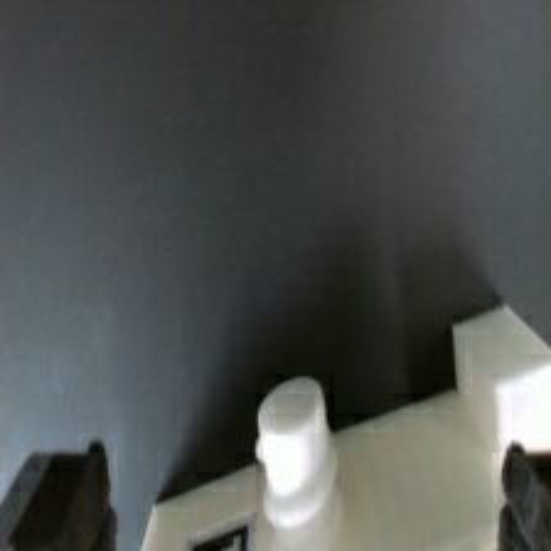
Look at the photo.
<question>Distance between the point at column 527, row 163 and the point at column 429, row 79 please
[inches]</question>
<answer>approx. 1.6 inches</answer>
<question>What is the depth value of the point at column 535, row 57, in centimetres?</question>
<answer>approx. 13.3 centimetres</answer>
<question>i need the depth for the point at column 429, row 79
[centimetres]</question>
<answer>approx. 13.3 centimetres</answer>
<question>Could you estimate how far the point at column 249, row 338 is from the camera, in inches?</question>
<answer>approx. 5.7 inches</answer>
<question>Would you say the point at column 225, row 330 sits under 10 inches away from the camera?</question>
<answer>yes</answer>
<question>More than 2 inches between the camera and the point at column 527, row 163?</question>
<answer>yes</answer>
